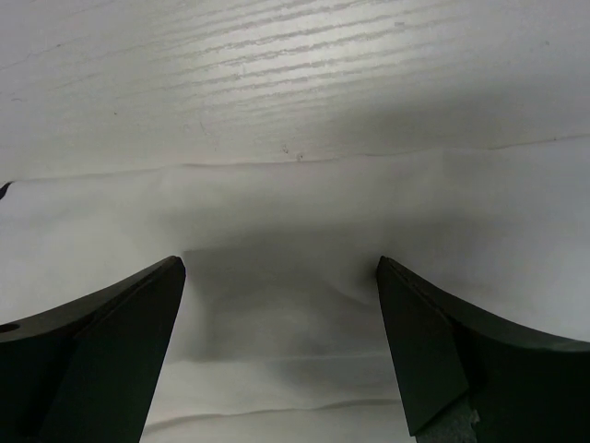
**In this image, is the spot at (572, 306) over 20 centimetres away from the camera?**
Nope.

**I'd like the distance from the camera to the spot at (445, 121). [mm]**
127 millimetres, roughly.

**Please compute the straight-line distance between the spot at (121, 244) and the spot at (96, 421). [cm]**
9.5 centimetres

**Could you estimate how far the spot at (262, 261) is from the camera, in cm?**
15.7 centimetres, roughly.

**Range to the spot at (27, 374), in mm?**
The camera is 63 millimetres from the spot at (27, 374).

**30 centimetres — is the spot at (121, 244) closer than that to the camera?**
Yep.

